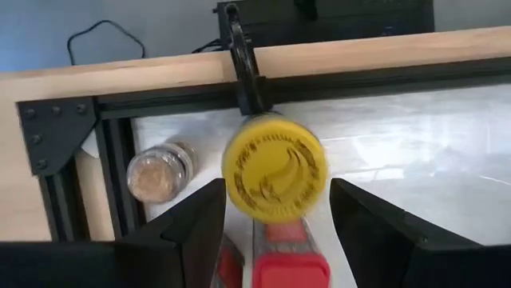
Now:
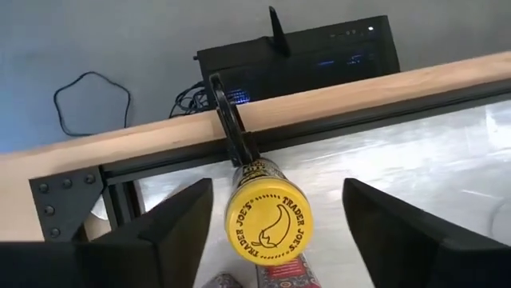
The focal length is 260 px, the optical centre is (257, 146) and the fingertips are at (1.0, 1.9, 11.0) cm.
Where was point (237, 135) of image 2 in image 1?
[250, 79]
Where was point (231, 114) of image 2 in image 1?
[246, 52]
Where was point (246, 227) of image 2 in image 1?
[246, 172]
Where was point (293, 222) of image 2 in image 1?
[303, 172]
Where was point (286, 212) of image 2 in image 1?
[296, 159]
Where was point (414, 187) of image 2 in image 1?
[439, 167]
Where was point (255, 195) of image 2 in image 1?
[262, 135]
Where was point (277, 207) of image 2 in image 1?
[287, 152]
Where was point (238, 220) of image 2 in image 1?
[238, 162]
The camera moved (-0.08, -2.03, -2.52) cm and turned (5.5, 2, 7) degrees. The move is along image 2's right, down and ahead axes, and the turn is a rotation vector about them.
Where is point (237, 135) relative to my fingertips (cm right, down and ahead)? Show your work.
In image 1: (250, 79)
Lens distortion: small
Corrected for the turn = (250, 79) rotated by (-5.5, -2, -7) degrees = (235, 107)
Shift in y = 107 − 135 = -28 px
Pixels from centre = 107 − 146 = -39 px
Depth = (focal length × move down − pixels from centre × move ahead) ÷ shift = (260 × (-2.03) − (-39) × (-2.52)) ÷ (-28) = (-527.8 − 98.28) ÷ (-28) = -626.08 ÷ (-28) = 22.4 cm
Right of the camera = (x − centre x) × depth ÷ focal length = (237 − 257) × 22.4 ÷ 260 = -1.7 cm
Down from the camera = (y − centre y) × depth ÷ focal length = (135 − 146) × 22.4 ÷ 260 = -0.9 cm
Offset = (right, down, depth) − fingertips = (-1.7, -0.9, 22.4) − (1.0, 1.9, 11.0) = (-2.7, -2.8, 11.4) cm
Between the fingers? no
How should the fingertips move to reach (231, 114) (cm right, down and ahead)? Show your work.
In image 1: (246, 52)
Lens distortion: small
Corrected for the turn = (246, 52) rotated by (-5.5, -2, -7) degrees = (228, 82)
Shift in y = 82 − 114 = -32 px
Pixels from centre = 82 − 146 = -64 px
Depth = (focal length × move down − pixels from centre × move ahead) ÷ shift = (260 × (-2.03) − (-64) × (-2.52)) ÷ (-32) = (-527.8 − 161.28) ÷ (-32) = -689.08 ÷ (-32) = 21.5 cm
Right of the camera = (x − centre x) × depth ÷ focal length = (231 − 257) × 21.5 ÷ 260 = -2.1 cm
Down from the camera = (y − centre y) × depth ÷ focal length = (114 − 146) × 21.5 ÷ 260 = -2.6 cm
Offset = (right, down, depth) − fingertips = (-2.1, -2.6, 21.5) − (1.0, 1.9, 11.0) = (-3.1, -4.5, 10.5) cm
Between the fingers? no
